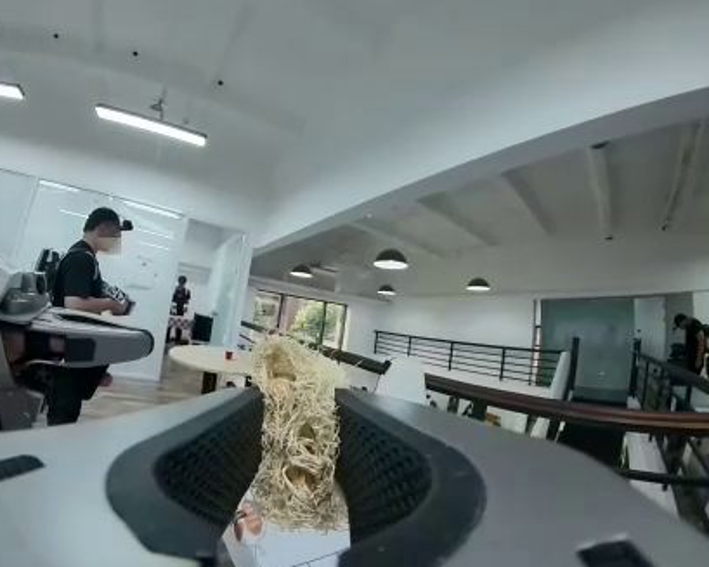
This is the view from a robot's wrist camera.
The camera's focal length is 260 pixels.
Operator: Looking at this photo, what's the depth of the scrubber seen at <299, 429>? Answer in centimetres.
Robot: Looks like 9.1 centimetres.
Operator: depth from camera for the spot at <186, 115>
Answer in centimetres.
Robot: Roughly 259.0 centimetres.
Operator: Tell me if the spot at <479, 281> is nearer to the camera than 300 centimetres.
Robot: No
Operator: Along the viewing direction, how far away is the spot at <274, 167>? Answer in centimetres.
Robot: Somewhere near 368.8 centimetres.
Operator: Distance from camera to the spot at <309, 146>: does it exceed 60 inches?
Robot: Yes
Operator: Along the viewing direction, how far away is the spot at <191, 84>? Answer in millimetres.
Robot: I'd say 2194 millimetres.
